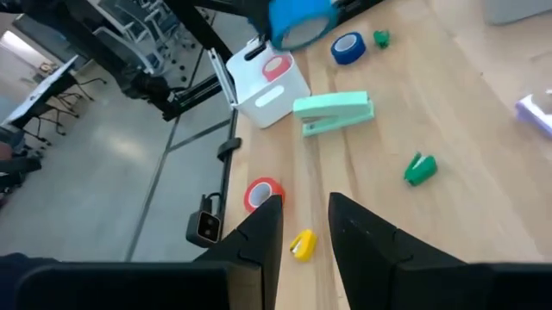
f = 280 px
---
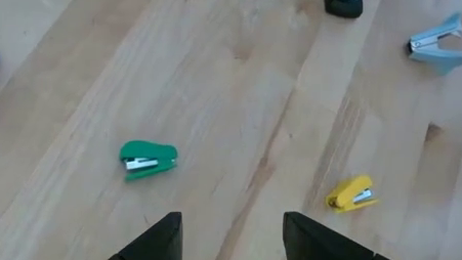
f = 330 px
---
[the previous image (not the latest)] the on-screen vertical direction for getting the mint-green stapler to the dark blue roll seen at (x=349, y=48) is up
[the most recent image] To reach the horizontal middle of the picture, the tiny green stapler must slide right.
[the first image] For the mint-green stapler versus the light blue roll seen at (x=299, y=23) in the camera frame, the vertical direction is down.
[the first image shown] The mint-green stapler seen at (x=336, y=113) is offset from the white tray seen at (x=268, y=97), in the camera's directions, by 10.3cm to the right, 4.1cm down and 7.7cm back.
